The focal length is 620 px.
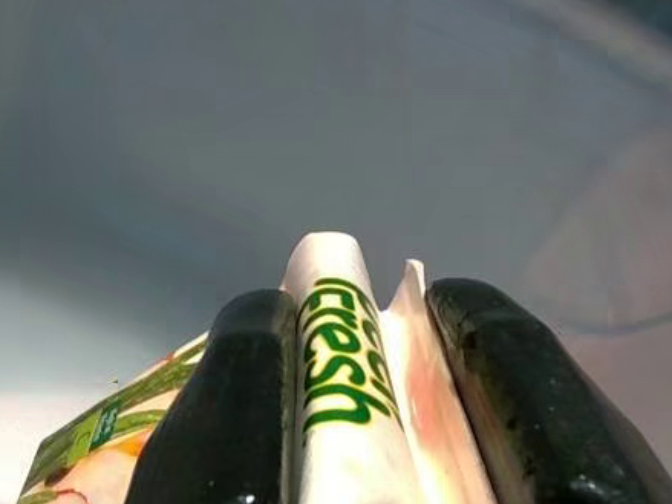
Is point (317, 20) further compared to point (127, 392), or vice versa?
point (317, 20)

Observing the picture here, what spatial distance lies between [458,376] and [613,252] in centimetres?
22.8

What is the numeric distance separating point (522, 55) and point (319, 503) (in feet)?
0.740

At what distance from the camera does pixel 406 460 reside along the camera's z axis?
0.070 meters

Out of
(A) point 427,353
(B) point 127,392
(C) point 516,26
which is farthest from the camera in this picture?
(C) point 516,26

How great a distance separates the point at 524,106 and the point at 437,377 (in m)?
0.201

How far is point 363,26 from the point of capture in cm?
25.3

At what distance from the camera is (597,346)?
0.293m

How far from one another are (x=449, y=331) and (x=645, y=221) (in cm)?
22.1

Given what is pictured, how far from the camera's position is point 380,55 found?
10.17 inches

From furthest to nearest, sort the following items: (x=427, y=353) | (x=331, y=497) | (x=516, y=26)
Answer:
(x=516, y=26), (x=427, y=353), (x=331, y=497)

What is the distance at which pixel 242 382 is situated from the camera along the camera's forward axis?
0.216 ft

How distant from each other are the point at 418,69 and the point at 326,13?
4.4 centimetres

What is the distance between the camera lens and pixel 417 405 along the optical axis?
83 mm

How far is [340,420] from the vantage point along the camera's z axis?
2.70 inches

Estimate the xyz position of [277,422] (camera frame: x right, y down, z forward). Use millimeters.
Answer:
(-6, 17, 63)

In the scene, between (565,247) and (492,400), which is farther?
(565,247)

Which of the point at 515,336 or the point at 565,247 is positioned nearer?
the point at 515,336

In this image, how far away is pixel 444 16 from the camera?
0.802 feet

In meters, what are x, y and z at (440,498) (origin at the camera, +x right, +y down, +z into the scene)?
(0.012, 0.028, 0.070)

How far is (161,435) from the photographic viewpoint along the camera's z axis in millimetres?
61

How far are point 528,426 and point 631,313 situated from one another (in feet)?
0.817

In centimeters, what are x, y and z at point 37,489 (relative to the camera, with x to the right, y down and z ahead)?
(-5.7, 4.5, 11.4)
